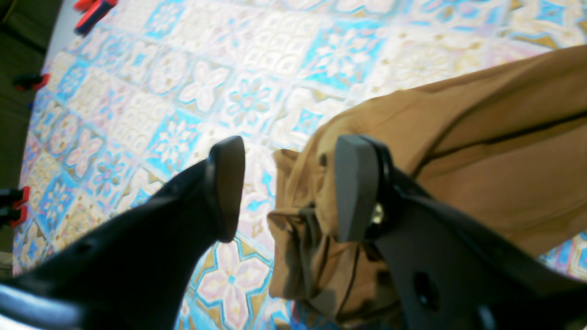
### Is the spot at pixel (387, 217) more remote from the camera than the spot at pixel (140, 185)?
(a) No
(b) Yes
a

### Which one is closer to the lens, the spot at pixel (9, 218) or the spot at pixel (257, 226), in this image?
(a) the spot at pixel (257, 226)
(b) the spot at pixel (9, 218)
a

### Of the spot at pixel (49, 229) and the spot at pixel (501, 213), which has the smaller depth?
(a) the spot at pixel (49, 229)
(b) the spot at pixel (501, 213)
b

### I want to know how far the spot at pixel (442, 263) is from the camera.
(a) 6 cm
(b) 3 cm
a

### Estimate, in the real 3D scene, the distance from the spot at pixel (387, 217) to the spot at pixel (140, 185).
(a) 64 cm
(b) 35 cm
b

